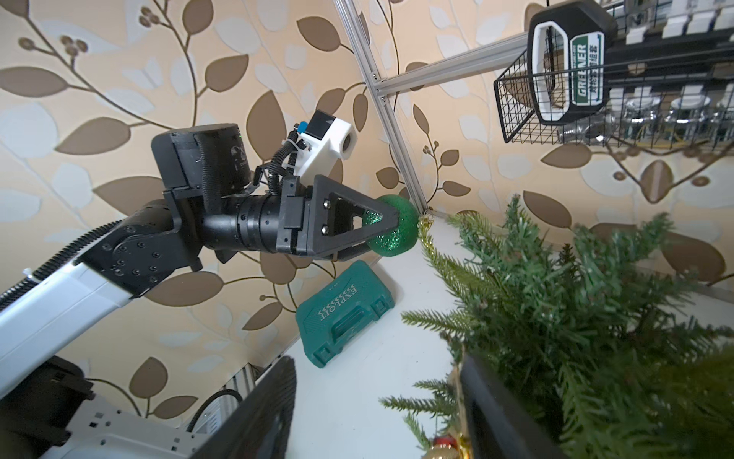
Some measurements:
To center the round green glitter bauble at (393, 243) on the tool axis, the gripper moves 1.8 cm to the right and 3.0 cm down.
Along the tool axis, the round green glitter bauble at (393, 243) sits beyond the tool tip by 14.0 cm.
